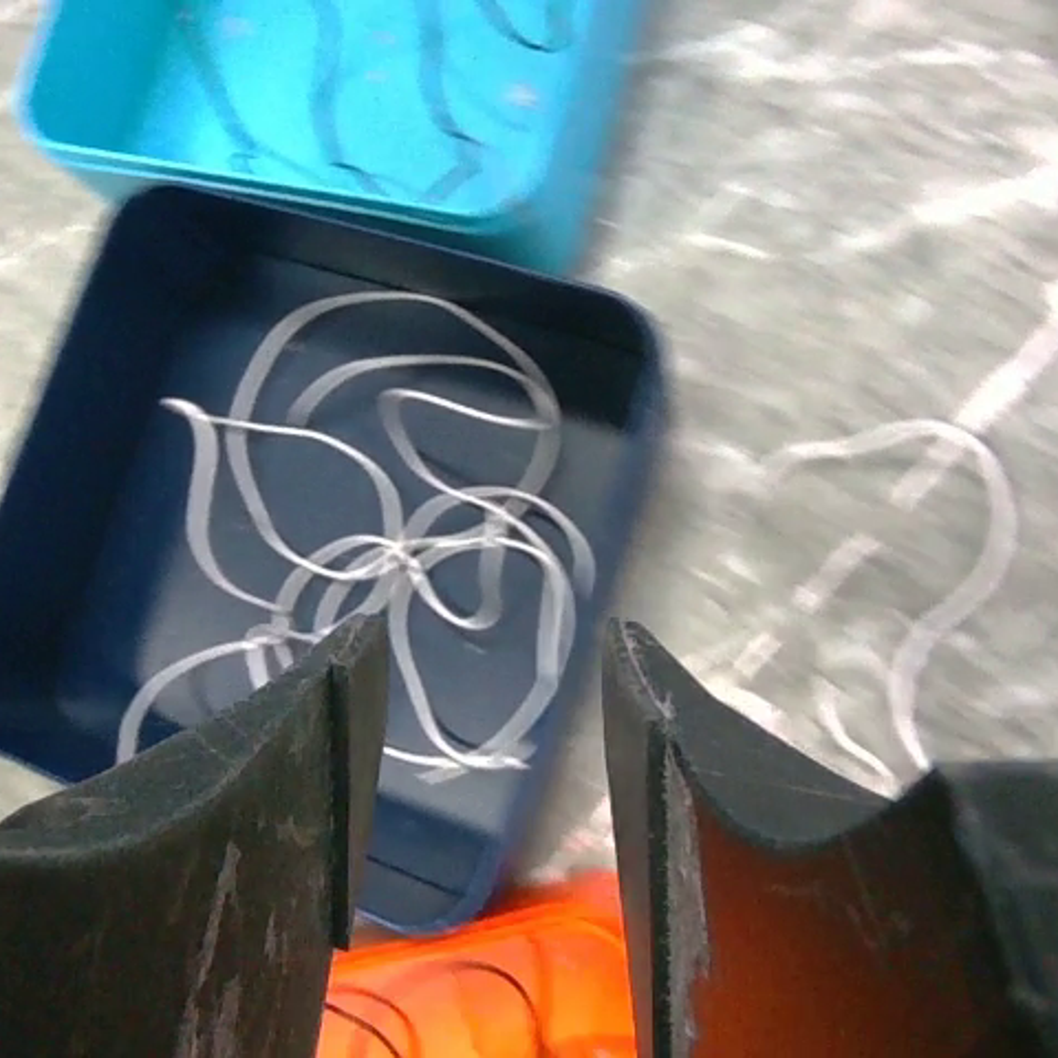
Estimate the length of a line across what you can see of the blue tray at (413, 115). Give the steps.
Actual size ≈ 19.5 cm
Opposite edges: (34, 136), (607, 136)
Apparent size = 607 − 34 = 573 px
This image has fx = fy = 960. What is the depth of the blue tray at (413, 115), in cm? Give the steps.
Depth = focal length × actual size / apparent size = 960 × 19.5 / 573 = 32.7 cm
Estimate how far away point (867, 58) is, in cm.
32.2
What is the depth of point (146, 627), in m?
0.34
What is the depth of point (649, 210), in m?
0.33
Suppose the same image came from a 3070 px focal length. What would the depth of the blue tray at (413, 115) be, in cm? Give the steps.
Depth = focal length × actual size / apparent size = 3070 × 19.5 / 573 = 104.5 cm
